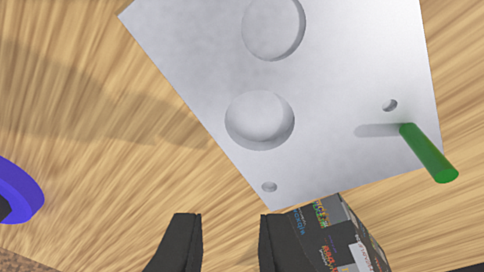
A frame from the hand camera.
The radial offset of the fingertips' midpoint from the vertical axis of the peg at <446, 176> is 9.3 centimetres.
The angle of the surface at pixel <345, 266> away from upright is 32 degrees.
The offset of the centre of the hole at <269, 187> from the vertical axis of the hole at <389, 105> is 9.0 centimetres.
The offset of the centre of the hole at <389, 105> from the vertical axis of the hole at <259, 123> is 7.0 centimetres.
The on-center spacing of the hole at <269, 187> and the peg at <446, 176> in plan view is 9.1 centimetres.
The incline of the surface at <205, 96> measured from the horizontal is 0 degrees.
